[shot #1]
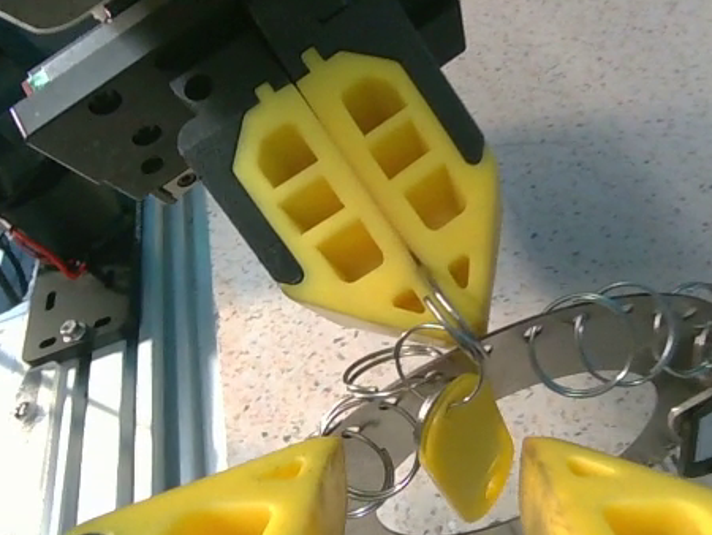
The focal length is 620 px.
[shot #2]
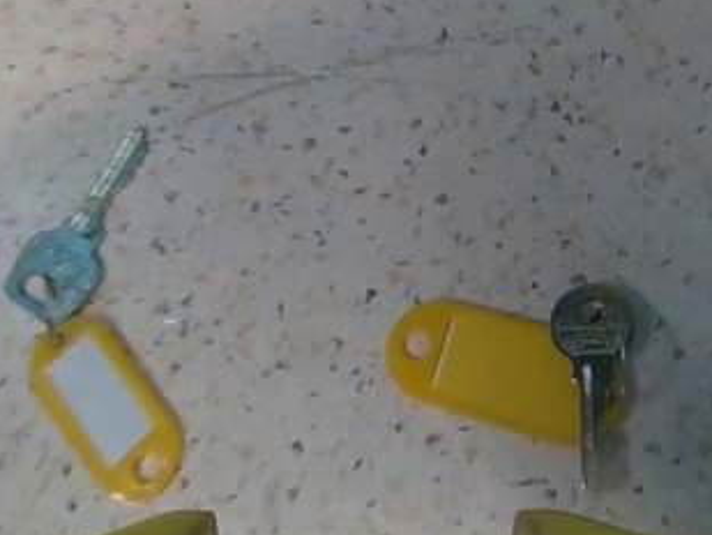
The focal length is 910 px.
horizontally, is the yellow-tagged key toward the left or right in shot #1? Right.
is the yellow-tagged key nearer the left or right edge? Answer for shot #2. Right.
